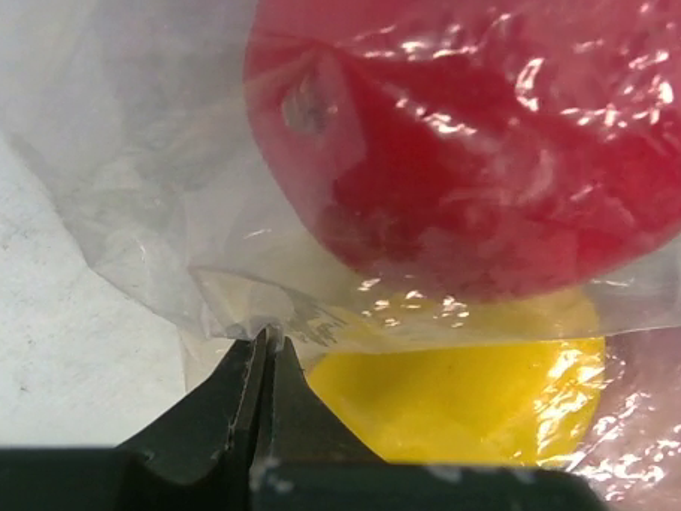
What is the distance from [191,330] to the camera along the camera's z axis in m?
0.17

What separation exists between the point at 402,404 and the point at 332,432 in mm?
69

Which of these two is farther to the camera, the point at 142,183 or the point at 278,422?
the point at 142,183

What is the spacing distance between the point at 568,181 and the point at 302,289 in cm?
6.4

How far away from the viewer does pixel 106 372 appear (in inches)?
7.00

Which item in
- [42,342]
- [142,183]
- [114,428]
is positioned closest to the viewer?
[142,183]

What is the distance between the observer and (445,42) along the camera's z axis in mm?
92

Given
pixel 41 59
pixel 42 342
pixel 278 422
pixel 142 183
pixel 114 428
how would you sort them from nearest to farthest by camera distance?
1. pixel 278 422
2. pixel 41 59
3. pixel 142 183
4. pixel 42 342
5. pixel 114 428

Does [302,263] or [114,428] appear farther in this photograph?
[114,428]

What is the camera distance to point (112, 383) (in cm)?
18.1

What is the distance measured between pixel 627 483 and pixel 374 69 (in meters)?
0.14

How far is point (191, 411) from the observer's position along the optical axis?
9.1cm

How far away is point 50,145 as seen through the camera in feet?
0.42

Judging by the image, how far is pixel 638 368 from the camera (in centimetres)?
16.6

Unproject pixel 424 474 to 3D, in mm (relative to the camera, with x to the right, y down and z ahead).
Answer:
(5, 12, 33)

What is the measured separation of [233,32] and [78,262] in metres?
0.07

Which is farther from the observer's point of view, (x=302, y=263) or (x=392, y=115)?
(x=302, y=263)

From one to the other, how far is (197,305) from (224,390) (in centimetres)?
5.9

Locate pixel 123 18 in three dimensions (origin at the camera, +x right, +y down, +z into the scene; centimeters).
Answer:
(-4.3, -4.7, 11.5)

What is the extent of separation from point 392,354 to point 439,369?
12 mm

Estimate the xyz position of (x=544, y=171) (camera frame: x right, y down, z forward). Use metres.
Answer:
(0.032, -0.013, 0.097)

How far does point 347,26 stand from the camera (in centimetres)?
9.5

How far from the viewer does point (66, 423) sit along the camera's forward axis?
0.19 meters
